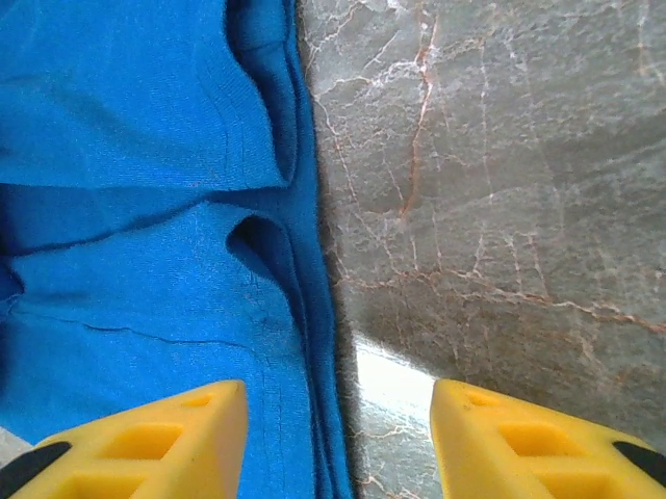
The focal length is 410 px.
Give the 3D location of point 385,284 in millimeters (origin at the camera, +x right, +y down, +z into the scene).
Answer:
(12, 10, 101)

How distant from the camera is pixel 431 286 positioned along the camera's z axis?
95 mm

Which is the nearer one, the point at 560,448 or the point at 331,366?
the point at 560,448

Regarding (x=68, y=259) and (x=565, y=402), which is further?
(x=68, y=259)

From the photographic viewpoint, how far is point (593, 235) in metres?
0.076

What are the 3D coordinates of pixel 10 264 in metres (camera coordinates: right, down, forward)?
(-0.161, 0.009, 0.198)

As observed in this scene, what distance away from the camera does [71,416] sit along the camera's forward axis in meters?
0.196

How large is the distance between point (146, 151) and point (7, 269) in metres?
0.136

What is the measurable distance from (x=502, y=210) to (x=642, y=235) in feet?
0.080

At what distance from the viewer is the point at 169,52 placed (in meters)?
0.119

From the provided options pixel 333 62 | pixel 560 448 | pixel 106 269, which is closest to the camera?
pixel 560 448

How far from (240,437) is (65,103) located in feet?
0.434

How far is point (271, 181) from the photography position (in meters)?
0.106

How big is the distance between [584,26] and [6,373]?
0.294 meters

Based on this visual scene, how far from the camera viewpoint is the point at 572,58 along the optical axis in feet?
0.242

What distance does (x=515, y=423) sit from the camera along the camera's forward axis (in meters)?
0.070

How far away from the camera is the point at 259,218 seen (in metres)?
0.113

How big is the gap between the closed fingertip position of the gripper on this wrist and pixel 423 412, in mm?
23

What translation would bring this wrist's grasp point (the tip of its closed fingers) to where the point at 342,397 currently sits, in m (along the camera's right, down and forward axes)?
(0.001, 0.007, 0.021)

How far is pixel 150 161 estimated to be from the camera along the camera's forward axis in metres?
0.124

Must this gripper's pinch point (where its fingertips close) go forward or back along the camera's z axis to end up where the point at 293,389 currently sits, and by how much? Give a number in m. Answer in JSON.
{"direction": "forward", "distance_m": 0.020}

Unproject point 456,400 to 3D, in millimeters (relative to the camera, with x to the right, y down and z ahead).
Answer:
(23, 30, 78)

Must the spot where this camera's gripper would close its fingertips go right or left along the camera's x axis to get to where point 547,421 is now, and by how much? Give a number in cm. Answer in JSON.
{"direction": "right", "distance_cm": 3.6}

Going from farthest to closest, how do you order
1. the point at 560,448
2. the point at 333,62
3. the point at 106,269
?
1. the point at 106,269
2. the point at 333,62
3. the point at 560,448

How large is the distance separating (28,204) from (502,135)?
8.10 inches

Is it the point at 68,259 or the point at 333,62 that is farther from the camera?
the point at 68,259

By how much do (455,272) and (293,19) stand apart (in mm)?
74
